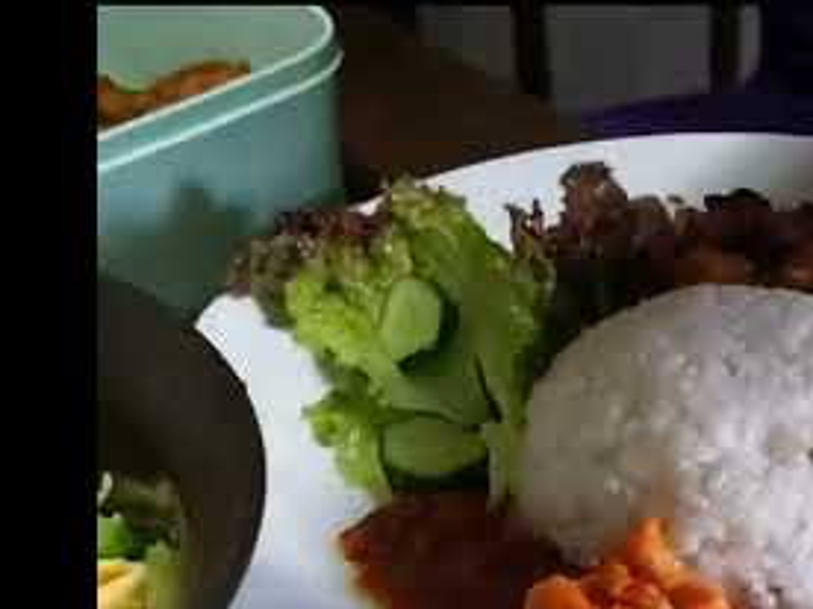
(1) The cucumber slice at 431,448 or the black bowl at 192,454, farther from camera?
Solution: the cucumber slice
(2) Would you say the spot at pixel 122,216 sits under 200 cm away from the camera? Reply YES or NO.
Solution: YES
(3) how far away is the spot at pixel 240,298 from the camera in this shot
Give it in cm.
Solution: 85.6 cm
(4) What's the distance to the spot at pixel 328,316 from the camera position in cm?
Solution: 85.3 cm
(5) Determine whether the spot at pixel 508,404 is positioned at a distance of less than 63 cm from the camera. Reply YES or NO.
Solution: NO
